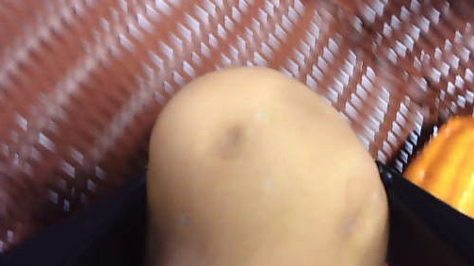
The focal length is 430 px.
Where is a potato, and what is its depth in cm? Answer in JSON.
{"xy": [268, 220], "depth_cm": 8.6}
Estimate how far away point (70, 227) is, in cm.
9.1
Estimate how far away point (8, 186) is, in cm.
16.0
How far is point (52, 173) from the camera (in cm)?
16.4
